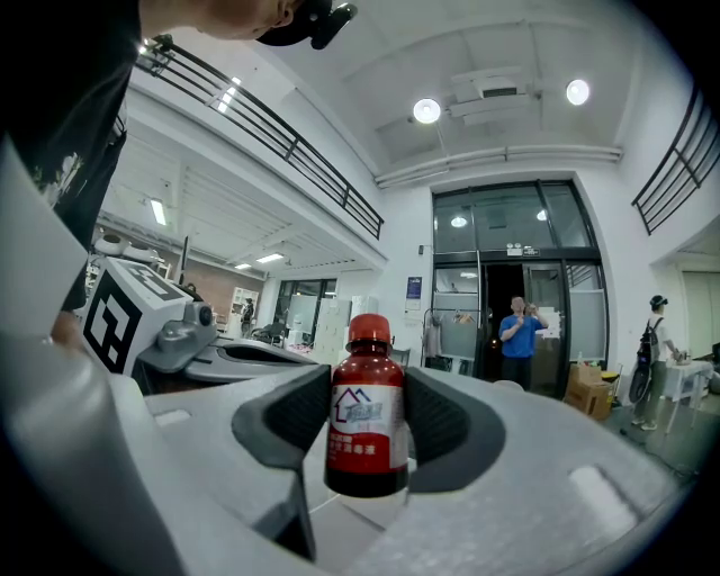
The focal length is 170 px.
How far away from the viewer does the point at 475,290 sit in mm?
2938

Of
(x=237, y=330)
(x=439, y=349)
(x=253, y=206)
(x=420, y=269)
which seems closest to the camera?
(x=253, y=206)

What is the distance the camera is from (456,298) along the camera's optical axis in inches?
122.07

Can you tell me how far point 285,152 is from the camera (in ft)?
6.567

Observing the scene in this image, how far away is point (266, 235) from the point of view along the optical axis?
326.0 cm

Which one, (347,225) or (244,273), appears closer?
(347,225)

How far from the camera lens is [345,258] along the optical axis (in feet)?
13.510

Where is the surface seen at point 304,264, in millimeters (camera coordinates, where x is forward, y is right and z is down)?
(5000, -1902, -560)

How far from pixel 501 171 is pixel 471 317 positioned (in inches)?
127.94

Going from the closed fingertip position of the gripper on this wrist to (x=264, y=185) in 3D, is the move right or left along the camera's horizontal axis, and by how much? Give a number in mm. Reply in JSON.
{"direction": "left", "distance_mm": 1149}

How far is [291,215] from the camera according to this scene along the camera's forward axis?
206.0 centimetres

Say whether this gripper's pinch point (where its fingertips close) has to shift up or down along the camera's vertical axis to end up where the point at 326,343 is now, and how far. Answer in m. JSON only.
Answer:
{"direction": "down", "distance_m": 1.309}

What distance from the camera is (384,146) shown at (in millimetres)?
3859

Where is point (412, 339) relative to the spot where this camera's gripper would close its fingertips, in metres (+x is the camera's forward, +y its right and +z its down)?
(2.967, 0.881, 1.014)

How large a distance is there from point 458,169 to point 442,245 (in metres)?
1.928

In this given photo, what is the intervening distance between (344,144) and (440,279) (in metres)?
3.658

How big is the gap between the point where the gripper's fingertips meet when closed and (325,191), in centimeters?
301.7

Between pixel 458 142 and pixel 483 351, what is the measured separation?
478.0 centimetres

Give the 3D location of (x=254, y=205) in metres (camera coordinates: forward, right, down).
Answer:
(2.260, -1.763, -1.232)

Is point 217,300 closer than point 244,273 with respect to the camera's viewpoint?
Yes

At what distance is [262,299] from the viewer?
595.7 centimetres

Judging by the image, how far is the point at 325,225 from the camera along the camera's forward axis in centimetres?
237.0

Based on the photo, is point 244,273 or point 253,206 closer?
point 253,206

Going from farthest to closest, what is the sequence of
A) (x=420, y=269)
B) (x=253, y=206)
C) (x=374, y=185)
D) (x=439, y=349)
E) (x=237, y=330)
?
(x=237, y=330) > (x=374, y=185) > (x=420, y=269) > (x=439, y=349) > (x=253, y=206)

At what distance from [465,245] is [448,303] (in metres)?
1.269

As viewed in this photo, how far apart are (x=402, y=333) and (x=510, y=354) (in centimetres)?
189.7

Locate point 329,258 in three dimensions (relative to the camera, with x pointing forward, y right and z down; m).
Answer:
(4.253, -0.955, -0.641)
